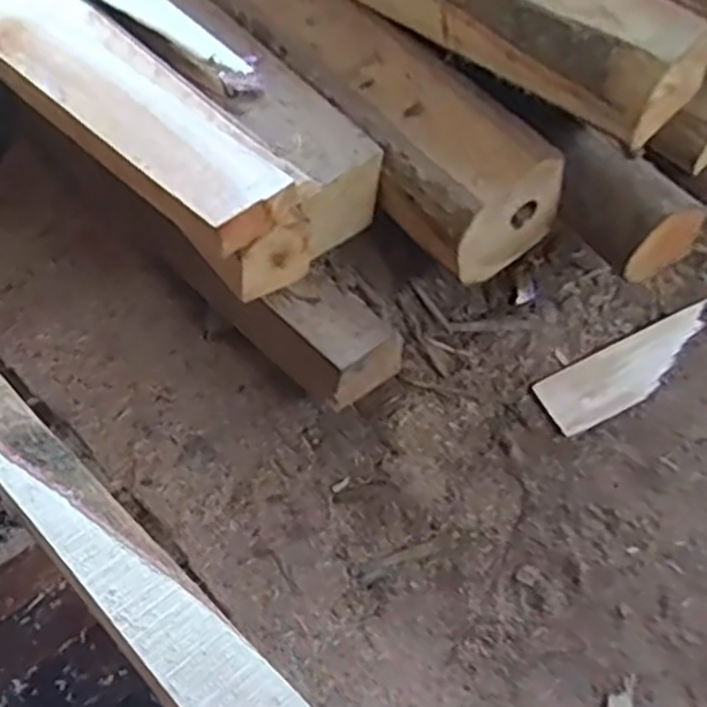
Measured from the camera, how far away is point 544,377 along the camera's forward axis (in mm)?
1809

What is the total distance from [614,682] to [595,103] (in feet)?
3.392

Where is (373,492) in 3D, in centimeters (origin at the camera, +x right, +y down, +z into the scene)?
(4.3, 30.7, 172.0)

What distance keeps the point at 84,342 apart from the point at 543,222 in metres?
1.118

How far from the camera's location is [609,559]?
1.610 metres

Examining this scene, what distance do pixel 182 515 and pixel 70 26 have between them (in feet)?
3.240

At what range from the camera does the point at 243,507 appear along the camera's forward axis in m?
1.717

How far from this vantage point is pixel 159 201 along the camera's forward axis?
1219 mm

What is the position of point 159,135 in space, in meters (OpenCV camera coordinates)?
(-0.309, -0.339, 1.272)

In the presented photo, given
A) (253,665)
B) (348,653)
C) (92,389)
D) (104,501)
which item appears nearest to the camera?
(253,665)

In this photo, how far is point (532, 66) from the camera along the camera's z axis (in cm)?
147.3

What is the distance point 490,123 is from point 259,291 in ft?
1.772

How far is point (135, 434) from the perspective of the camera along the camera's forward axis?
5.966 ft

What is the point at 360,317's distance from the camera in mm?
1701

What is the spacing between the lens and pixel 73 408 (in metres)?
1.843

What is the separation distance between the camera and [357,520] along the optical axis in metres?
1.696

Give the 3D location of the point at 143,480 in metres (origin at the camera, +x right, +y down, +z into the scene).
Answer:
(-0.482, 0.290, 1.744)

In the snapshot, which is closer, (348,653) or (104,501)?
(104,501)

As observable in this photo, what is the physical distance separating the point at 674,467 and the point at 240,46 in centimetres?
124.1

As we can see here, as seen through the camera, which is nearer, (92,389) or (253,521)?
(253,521)

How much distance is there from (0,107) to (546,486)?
1.654 m

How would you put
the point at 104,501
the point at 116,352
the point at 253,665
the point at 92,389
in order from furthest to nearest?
the point at 116,352 → the point at 92,389 → the point at 104,501 → the point at 253,665

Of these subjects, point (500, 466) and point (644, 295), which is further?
point (644, 295)
